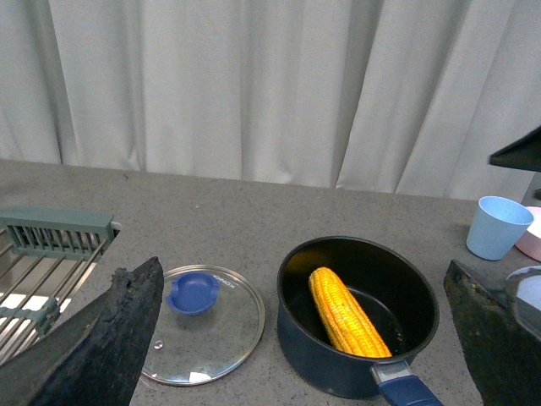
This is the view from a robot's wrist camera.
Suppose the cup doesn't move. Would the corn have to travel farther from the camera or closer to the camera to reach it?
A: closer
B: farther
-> B
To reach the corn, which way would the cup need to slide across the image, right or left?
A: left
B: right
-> A
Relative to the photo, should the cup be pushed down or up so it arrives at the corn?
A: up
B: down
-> B
